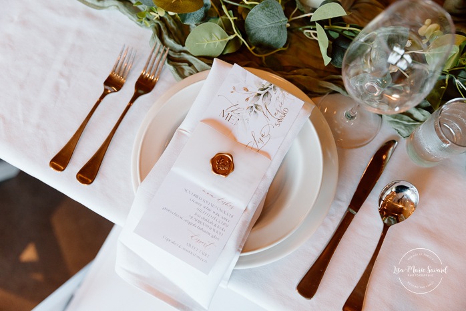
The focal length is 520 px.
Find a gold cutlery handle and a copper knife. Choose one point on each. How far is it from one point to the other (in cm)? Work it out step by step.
Gold cutlery handle: at (101, 152), depth ≈ 69.1 cm
Copper knife: at (348, 216), depth ≈ 67.4 cm
Gap in the image plane ≈ 33.7 cm
Depth gap = 69.1 - 67.4 = 1.7 cm
Distance = √(gap in the image plane² + depth gap²) = √(33.7² + 1.7²) = 33.7 cm
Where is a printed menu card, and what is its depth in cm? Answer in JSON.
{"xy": [218, 169], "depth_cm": 59.2}
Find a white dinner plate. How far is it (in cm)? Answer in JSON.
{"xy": [284, 187], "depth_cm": 66.0}
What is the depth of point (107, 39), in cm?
73.4
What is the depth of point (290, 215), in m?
0.63
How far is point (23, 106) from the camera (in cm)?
71.4
